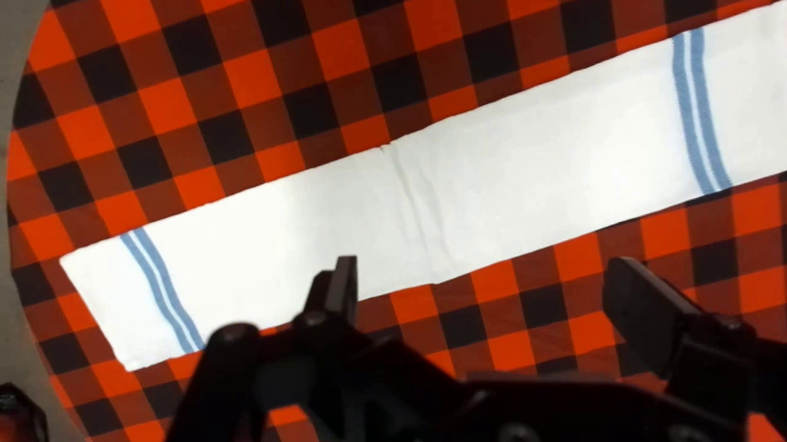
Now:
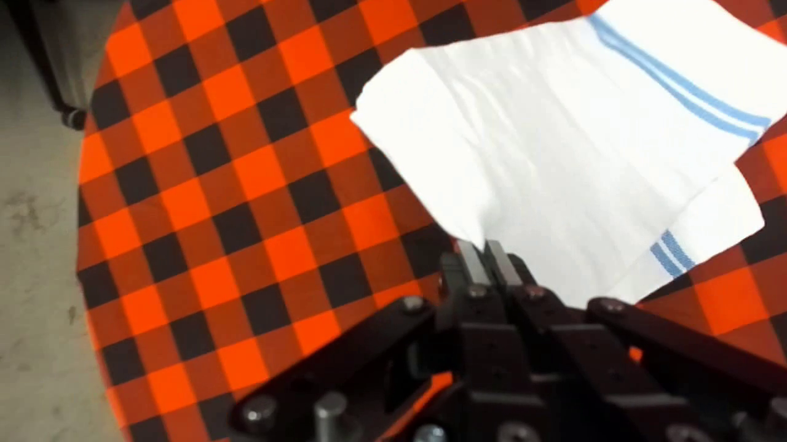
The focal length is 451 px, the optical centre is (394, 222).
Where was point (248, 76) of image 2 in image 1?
[193, 103]
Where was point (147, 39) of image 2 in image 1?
[70, 39]
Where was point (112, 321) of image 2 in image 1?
[49, 318]
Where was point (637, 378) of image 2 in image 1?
on the gripper
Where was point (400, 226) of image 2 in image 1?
hidden
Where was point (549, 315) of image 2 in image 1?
on the gripper
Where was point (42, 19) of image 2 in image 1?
out of view
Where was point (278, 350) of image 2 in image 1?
hidden
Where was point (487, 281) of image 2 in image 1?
on the gripper
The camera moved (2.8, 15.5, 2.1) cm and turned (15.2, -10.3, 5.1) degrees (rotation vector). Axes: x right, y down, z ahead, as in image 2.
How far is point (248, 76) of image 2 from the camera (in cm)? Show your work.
In image 1: (193, 103)
Lens distortion: small
Without the rotation = (193, 103) rotated by (-15.2, 10.3, -5.1) degrees = (285, 242)
Shift in y = 242 - 76 = 166 px
Pixels from centre = 242 - 222 = 20 px
Depth = (focal length · move down - pixels from centre · move ahead) / shift = (451 · 15.5 - 20 · 2.1) / 166 = (6990.5 - 42) / 166 = 6948.5 / 166 = 41.9 cm
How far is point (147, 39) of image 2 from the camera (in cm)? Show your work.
In image 1: (70, 39)
Lens distortion: small
Without the rotation = (70, 39) rotated by (-15.2, 10.3, -5.1) degrees = (186, 200)
Shift in y = 200 - 39 = 161 px
Pixels from centre = 200 - 222 = -22 px
Depth = (focal length · move down - pixels from centre · move ahead) / shift = (451 · 15.5 - (-22) · 2.1) / 161 = (6990.5 - (-46.2)) / 161 = 7036.7 / 161 = 43.7 cm
